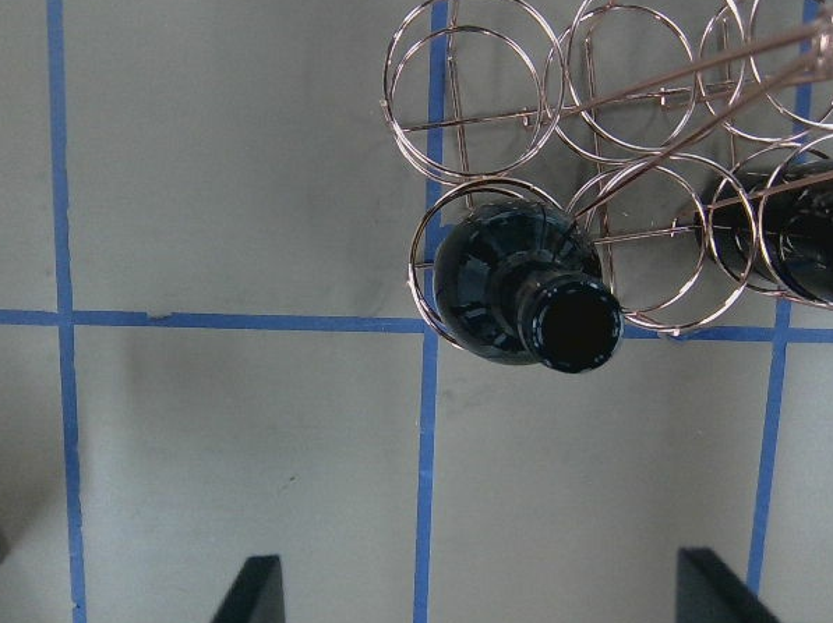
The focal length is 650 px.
Input: Is the bottle at (522, 296) left or right of the robot hand?
Output: right
Input: How far up or down in the gripper frame must the TCP shift to be aligned with the bottle at (522, 296) in cm?
Output: up by 6.5 centimeters
Input: How far forward, along the gripper's axis, is the bottle at (522, 296) from the tips of the jaws in cm?
Output: 4.8 centimeters
